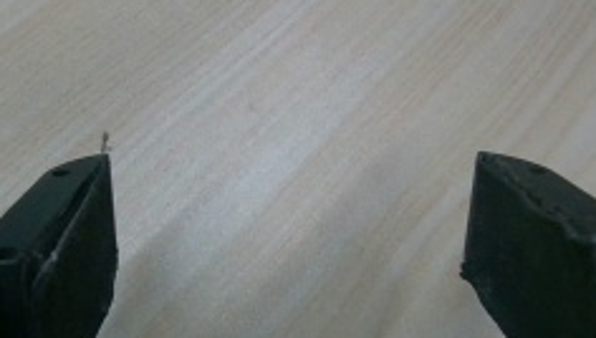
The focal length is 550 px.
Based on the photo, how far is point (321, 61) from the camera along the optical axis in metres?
0.144

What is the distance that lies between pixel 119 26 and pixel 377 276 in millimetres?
91

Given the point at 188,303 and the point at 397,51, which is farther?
the point at 397,51

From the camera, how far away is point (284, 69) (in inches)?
5.57

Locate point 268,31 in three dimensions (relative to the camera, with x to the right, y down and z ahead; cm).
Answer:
(-0.8, -3.7, 14.6)

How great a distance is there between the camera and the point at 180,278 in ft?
0.387

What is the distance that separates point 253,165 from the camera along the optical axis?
130 mm

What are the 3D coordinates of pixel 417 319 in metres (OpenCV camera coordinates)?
(0.025, 0.032, 0.121)

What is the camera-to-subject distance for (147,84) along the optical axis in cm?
13.5

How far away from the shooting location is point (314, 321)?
118 mm

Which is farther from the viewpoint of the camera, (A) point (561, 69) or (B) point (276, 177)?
(A) point (561, 69)

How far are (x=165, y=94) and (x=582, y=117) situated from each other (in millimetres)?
106

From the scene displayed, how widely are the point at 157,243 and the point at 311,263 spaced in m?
0.034

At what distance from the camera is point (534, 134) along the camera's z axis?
0.142 m

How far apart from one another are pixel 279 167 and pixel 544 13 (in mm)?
90

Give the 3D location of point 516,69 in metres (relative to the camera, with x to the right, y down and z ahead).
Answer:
(0.057, -0.027, 0.149)

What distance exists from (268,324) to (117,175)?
48 millimetres

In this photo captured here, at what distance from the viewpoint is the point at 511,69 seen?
0.149m

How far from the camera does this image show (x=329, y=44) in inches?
5.75

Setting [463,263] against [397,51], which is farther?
[397,51]

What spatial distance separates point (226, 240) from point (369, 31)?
69mm
